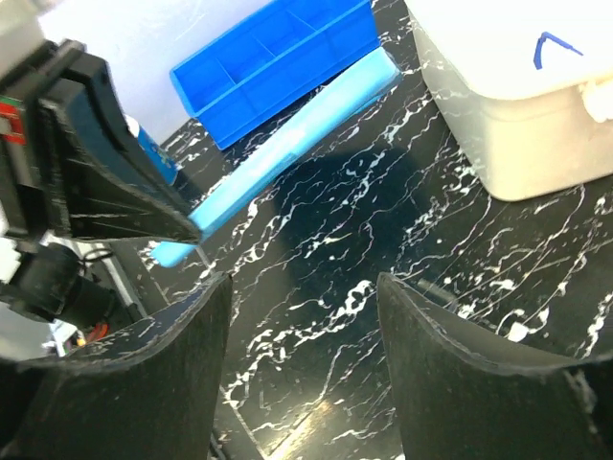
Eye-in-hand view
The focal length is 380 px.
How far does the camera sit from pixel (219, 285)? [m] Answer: 0.129m
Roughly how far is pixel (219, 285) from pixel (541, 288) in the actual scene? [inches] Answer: 13.4in
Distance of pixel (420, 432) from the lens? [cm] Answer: 9.4cm
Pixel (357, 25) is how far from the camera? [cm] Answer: 60.0cm
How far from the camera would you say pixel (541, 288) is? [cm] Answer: 35.5cm
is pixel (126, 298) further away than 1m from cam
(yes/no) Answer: no
